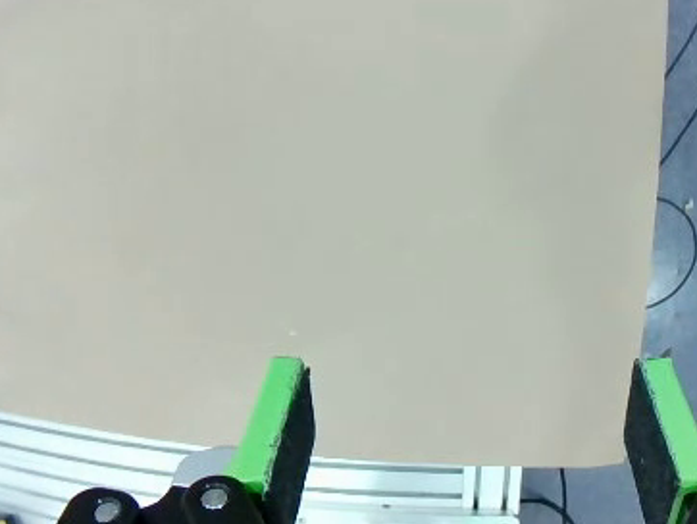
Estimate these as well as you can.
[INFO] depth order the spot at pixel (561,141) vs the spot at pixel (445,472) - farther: the spot at pixel (445,472)
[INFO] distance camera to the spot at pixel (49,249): 55.3 centimetres
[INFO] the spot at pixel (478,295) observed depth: 51.7 centimetres
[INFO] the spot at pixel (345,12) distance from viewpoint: 49.2 centimetres
